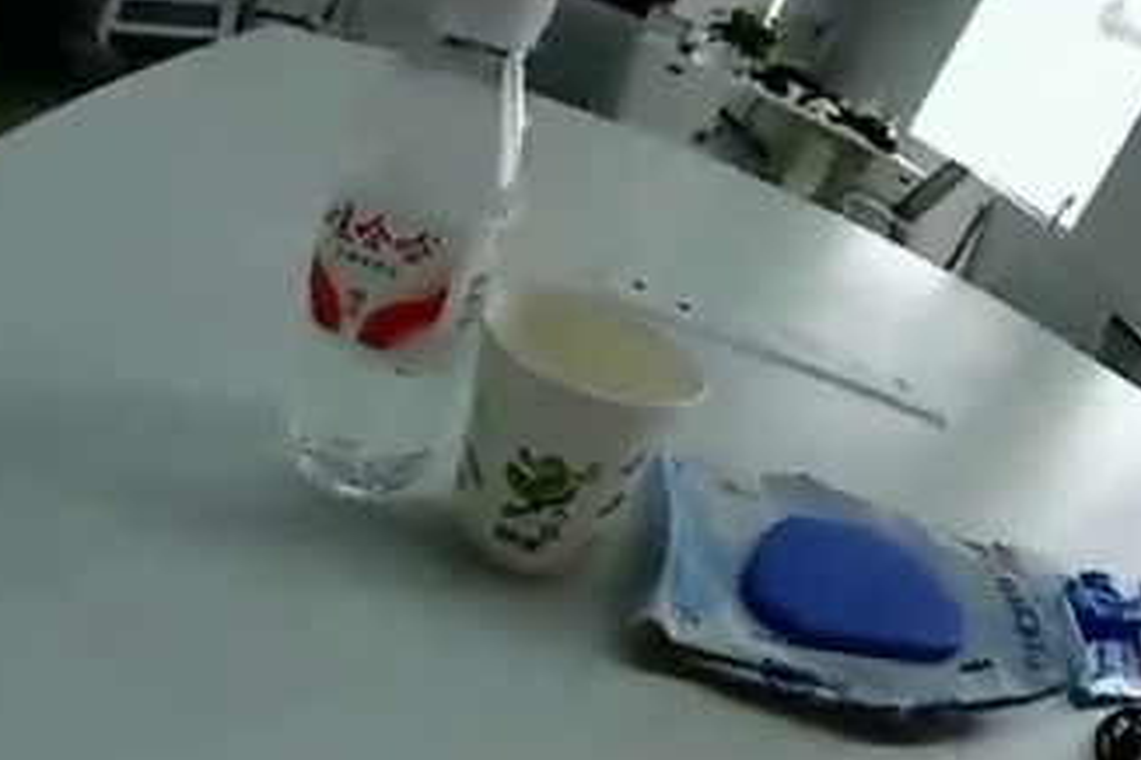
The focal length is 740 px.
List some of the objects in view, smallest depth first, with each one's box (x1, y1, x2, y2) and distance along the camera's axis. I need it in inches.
- white paper cup: [455, 287, 707, 574]; 8.1 in
- blue wet wipes pack: [637, 455, 1074, 721]; 11.5 in
- green potted plant: [710, 7, 780, 67]; 124.3 in

